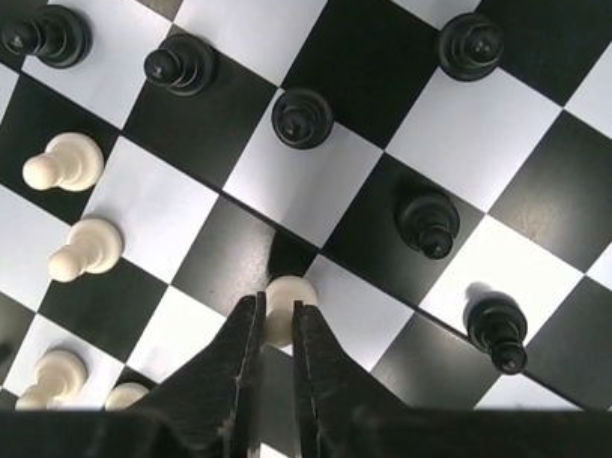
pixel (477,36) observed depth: 12 cm
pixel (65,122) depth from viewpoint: 16 cm
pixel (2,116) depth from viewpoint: 16 cm
